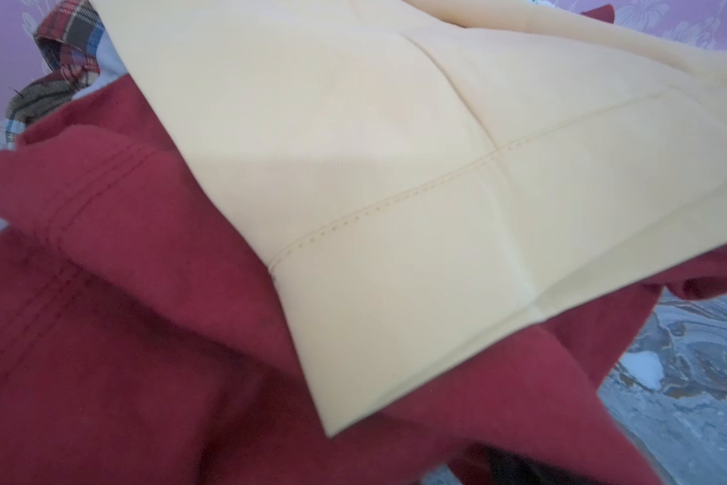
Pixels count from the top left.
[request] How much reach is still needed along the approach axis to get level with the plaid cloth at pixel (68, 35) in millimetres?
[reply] ~154 mm
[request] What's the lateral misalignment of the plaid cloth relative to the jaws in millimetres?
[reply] 141 mm left
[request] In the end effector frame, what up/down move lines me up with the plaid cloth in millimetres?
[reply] 84 mm up
